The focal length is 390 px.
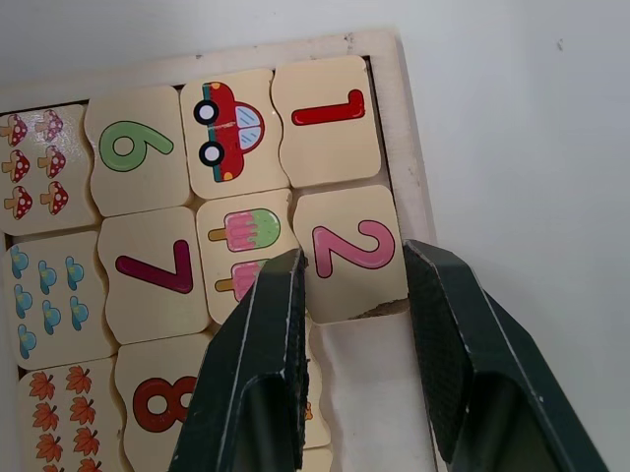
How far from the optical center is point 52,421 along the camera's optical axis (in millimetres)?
106

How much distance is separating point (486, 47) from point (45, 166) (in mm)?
132

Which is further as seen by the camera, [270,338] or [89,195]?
[89,195]

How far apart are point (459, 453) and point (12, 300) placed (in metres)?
0.12

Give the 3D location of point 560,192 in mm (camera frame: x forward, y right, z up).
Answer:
(108, 70, 13)

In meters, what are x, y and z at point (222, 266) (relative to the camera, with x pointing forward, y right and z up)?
(0.106, -0.025, -0.009)

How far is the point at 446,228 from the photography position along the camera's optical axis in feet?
0.35

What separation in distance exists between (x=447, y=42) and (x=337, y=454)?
12.2 cm

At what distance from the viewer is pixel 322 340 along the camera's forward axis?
106 millimetres

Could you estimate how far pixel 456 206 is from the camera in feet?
0.36

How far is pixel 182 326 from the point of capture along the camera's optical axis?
10.5cm

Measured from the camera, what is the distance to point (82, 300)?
0.11 metres

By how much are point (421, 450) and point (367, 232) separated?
63 mm

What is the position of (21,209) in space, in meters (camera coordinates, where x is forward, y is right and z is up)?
(0.108, -0.084, 0.008)

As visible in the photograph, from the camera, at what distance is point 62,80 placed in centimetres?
11.2

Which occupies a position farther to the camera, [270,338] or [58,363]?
[58,363]

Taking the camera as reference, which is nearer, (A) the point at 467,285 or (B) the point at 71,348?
(A) the point at 467,285

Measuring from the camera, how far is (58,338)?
10.7 centimetres

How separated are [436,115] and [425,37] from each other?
0.076ft

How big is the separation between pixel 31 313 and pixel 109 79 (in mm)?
71

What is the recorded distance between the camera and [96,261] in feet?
0.35
